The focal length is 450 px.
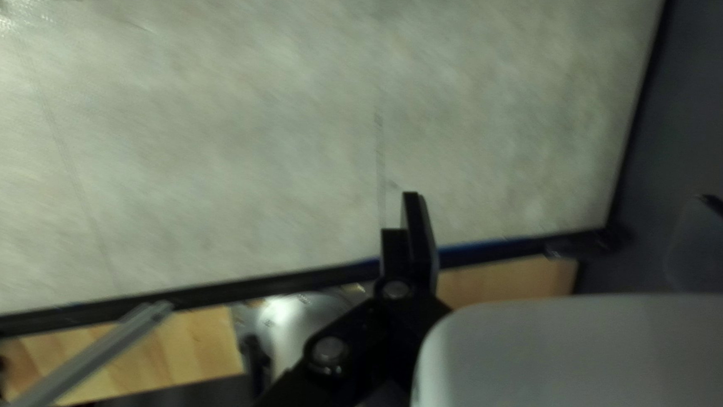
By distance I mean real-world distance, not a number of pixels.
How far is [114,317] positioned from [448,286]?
40.8 centimetres

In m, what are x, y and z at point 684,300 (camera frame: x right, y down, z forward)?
(0.059, 0.018, 0.083)

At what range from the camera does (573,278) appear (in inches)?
25.53

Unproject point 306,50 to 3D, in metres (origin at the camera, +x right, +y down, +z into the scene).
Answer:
(-0.052, -0.145, 0.419)

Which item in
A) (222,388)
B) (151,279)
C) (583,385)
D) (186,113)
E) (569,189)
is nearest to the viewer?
(583,385)

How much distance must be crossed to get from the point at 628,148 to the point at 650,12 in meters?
0.159

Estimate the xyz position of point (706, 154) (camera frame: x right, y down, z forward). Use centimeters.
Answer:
(36.3, -5.2, 47.3)

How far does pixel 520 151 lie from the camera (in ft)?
1.708

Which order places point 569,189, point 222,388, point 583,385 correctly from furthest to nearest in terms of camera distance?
point 222,388 > point 569,189 > point 583,385

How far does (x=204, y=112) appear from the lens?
1.407 feet

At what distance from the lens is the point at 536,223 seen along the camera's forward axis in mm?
578

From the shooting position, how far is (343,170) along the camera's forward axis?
48.9 cm

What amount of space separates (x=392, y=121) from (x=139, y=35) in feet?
0.817

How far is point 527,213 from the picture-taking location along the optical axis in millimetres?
567

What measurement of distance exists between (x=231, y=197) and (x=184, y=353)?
0.772 feet

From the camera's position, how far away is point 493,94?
0.479 meters

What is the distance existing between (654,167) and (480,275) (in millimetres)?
246

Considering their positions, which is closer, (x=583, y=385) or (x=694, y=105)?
(x=583, y=385)

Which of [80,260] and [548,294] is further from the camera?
[548,294]

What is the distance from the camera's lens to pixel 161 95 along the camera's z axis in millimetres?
413

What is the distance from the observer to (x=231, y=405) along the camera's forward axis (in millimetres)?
604

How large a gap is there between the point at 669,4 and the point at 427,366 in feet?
1.810

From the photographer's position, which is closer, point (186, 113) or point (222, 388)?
point (186, 113)
